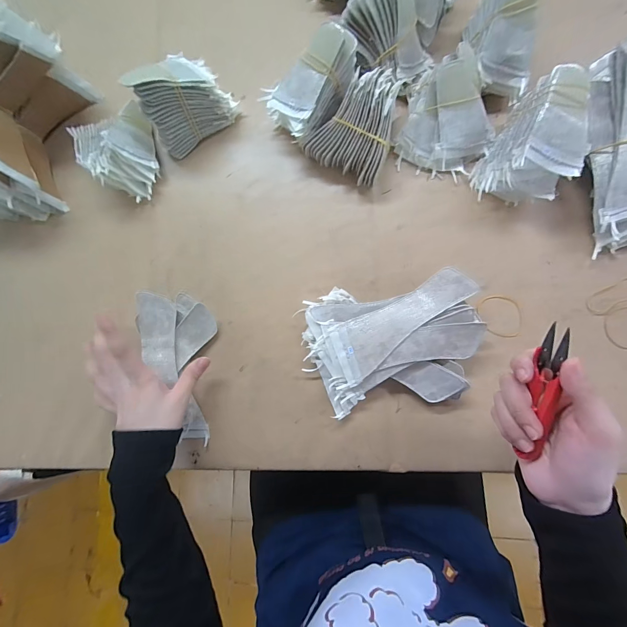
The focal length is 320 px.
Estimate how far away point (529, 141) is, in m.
0.304
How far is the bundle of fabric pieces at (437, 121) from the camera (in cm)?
36.5
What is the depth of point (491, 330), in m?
0.360
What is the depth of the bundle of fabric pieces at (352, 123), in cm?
37.4
